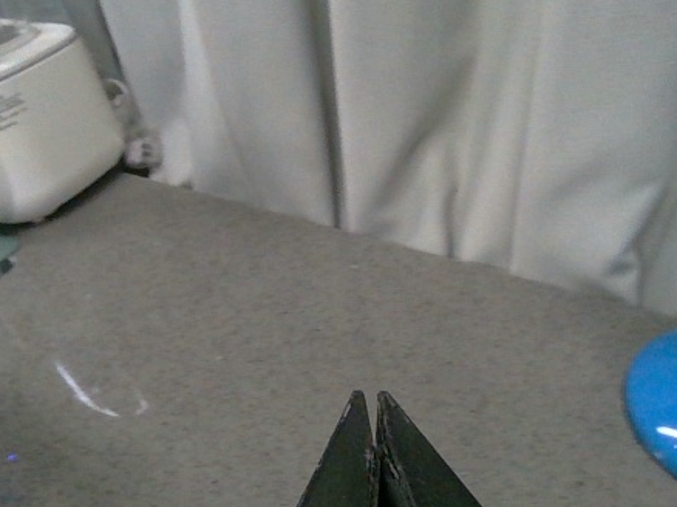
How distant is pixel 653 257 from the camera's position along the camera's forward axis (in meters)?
0.450

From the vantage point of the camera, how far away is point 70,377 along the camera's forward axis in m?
0.487

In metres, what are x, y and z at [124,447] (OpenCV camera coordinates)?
(-0.152, 0.138, 0.424)

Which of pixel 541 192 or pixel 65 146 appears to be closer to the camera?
pixel 541 192

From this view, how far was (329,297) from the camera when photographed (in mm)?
522

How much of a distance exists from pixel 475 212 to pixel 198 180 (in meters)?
0.317

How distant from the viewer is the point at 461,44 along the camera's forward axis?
1.530ft

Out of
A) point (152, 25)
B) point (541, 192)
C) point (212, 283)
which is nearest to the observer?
point (541, 192)

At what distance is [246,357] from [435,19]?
28.8 centimetres

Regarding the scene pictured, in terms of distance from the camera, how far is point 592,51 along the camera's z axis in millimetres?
366

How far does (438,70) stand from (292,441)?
293 millimetres

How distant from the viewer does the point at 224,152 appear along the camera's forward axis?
0.612m

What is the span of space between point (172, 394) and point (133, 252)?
213 millimetres

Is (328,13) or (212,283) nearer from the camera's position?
(328,13)

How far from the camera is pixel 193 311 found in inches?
21.00

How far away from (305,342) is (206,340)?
8.4cm

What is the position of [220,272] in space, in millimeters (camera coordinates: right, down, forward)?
(-111, 18, 571)

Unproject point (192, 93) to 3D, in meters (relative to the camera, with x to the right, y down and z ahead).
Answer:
(-0.142, -0.155, 0.592)

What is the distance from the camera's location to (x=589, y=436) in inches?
15.19

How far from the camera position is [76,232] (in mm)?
667

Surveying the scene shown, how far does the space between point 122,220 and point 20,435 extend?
28.9cm

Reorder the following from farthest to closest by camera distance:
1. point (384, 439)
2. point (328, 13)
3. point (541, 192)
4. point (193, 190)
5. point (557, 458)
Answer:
point (193, 190) → point (328, 13) → point (541, 192) → point (557, 458) → point (384, 439)
